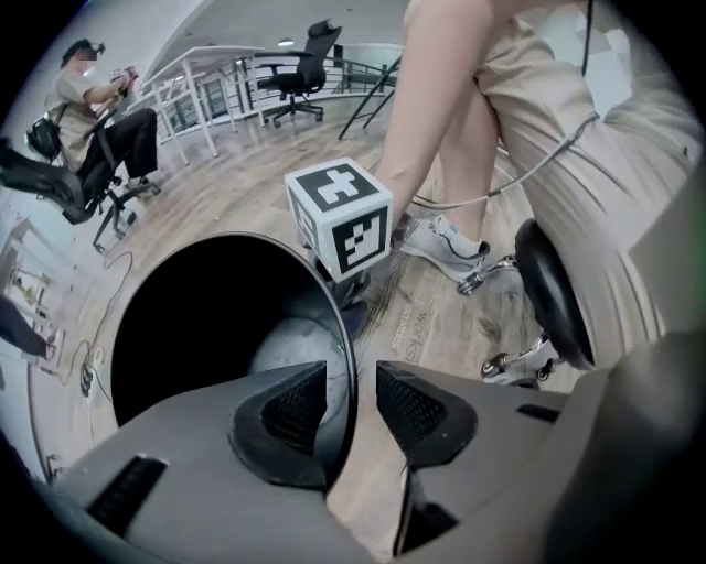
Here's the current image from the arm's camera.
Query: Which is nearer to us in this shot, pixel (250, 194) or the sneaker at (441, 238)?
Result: The sneaker at (441, 238).
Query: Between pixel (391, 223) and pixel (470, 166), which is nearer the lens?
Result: Pixel (391, 223).
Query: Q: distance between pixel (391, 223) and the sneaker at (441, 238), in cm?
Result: About 28 centimetres.
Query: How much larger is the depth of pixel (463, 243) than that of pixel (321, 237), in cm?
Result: About 22 centimetres.
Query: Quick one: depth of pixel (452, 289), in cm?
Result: About 40 centimetres.
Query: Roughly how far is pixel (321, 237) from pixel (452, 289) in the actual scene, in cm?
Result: About 40 centimetres.
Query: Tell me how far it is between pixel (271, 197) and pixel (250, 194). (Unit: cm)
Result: About 11 centimetres.
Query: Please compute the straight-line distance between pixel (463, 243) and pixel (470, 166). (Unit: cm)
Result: About 16 centimetres.
